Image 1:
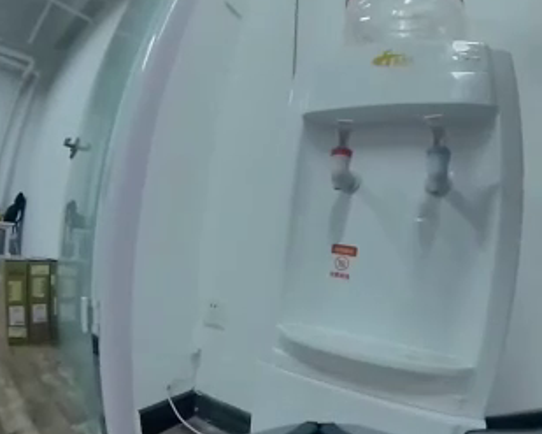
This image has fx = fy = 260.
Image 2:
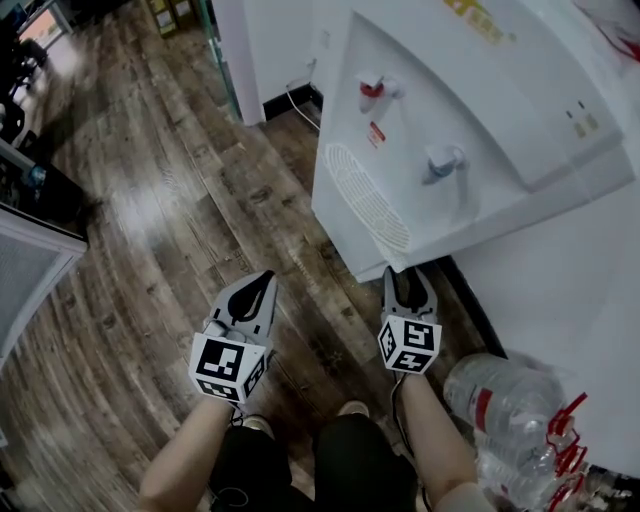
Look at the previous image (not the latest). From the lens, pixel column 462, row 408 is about 18 cm away.
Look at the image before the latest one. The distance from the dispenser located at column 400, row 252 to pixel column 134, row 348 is 68 cm.
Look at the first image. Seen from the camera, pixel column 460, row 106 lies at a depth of 26 cm.
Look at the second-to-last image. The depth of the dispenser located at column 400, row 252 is 29 cm.
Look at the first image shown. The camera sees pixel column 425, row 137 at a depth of 29 cm.
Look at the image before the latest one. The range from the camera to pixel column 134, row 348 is 61 cm.
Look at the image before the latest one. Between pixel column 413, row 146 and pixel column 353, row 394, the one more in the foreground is pixel column 353, row 394.
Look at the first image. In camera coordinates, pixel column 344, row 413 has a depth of 24 cm.
